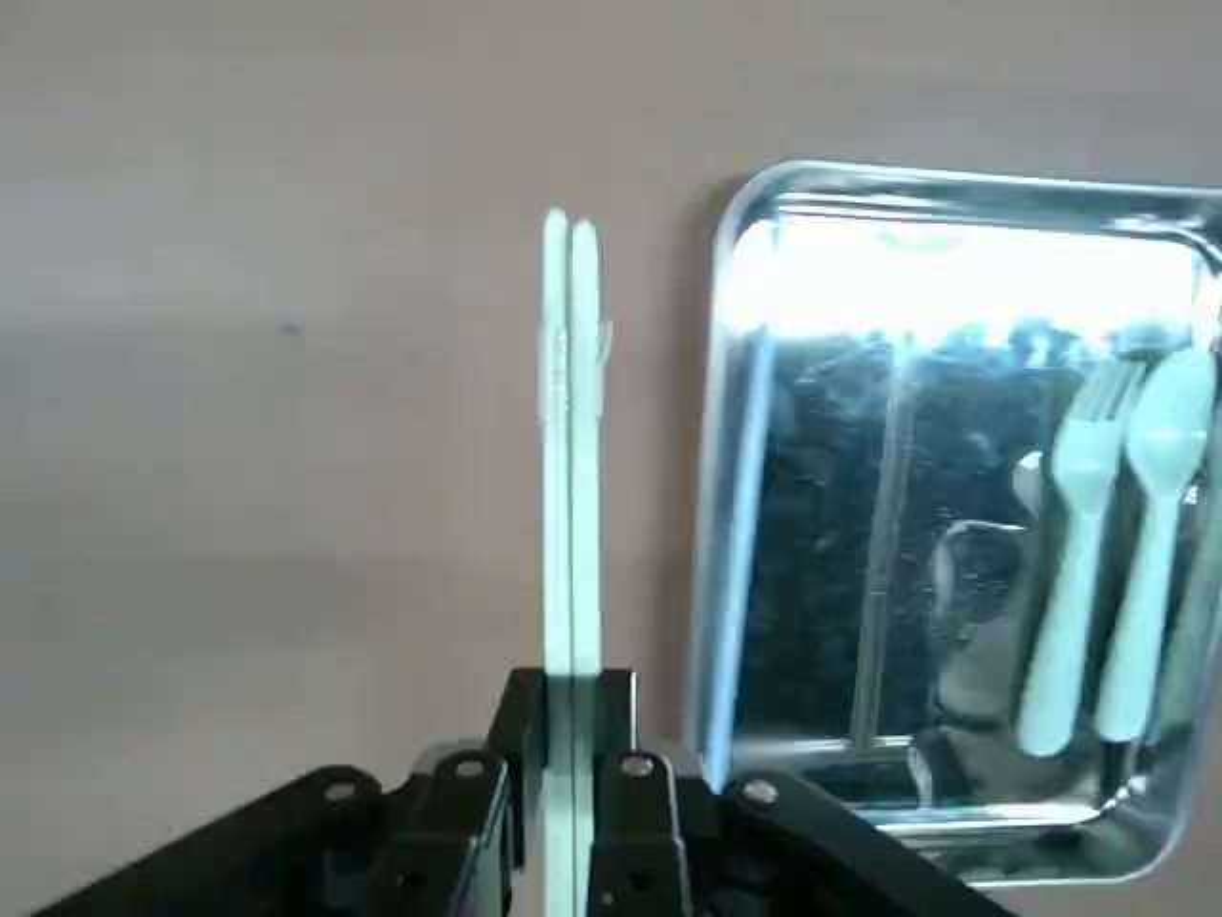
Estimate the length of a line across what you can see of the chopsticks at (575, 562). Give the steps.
Real size ≈ 1.2 cm
Opposite edges: (543, 562), (600, 562)
Apparent size = 600 - 543 = 57 px
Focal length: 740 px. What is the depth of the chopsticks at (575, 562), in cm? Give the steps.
Distance = focal length × real size / apparent size = 740 × 1.2 / 57 = 15.6 cm
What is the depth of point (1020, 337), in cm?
26.3
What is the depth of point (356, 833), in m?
0.100
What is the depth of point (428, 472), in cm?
25.9
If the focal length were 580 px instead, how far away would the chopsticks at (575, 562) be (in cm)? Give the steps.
Distance = focal length × real size / apparent size = 580 × 1.2 / 57 = 12.2 cm
